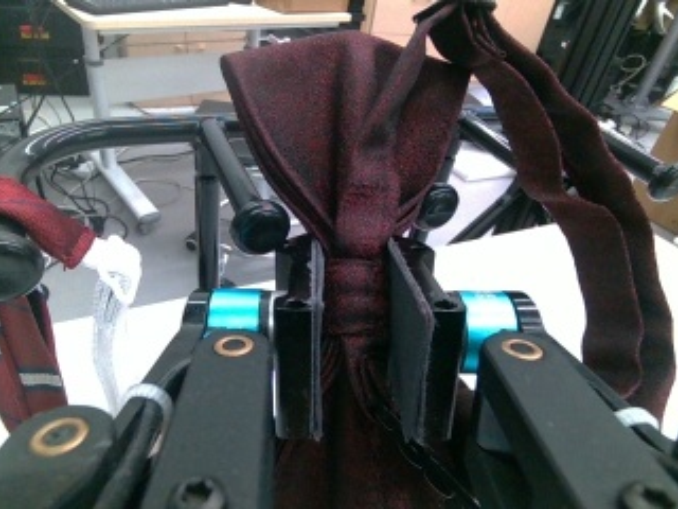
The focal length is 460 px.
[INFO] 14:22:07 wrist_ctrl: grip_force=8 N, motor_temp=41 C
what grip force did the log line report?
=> The log line reported a grip force of 8 N.
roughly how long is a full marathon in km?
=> A full marathon is about 42.2 km long.
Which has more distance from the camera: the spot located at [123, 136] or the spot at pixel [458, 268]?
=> The spot at pixel [458, 268] is deeper.
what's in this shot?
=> Two black gripper jaws are on either side of a gathered dark red fabric tie, with black tubular bars and an office or lab behind it.
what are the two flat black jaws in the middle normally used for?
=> They're used to grip and hold objects.
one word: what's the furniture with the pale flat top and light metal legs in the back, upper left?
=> Desk
